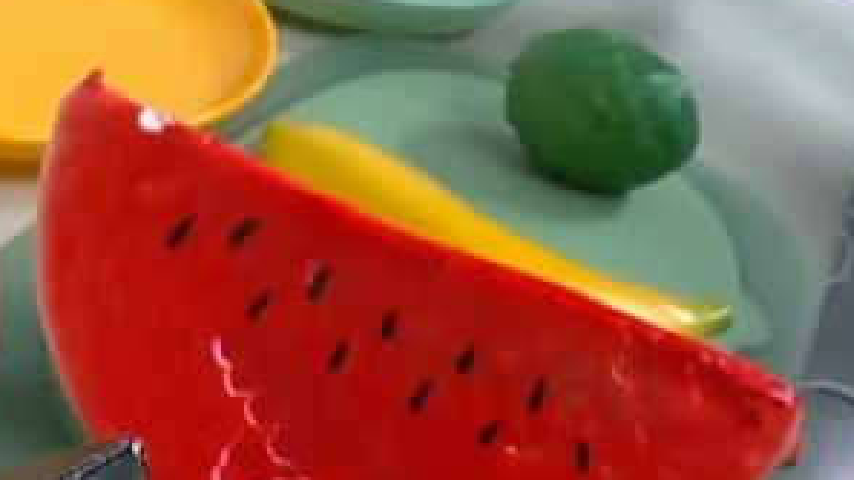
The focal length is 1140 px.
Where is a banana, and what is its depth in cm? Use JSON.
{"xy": [343, 165], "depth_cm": 32.4}
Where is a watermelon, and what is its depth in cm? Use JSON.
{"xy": [401, 432], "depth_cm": 21.0}
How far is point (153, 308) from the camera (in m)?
0.215
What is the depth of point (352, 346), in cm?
21.0
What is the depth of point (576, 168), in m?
0.391
